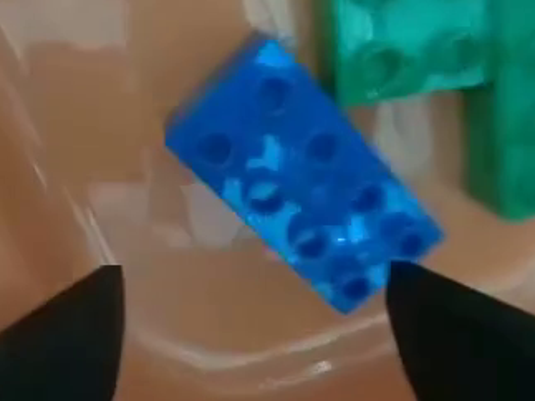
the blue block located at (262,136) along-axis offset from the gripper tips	1 in
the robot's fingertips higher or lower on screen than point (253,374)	higher
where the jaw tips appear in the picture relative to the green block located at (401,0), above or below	below
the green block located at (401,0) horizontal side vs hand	right
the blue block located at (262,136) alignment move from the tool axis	right: 0 in and up: 1 in
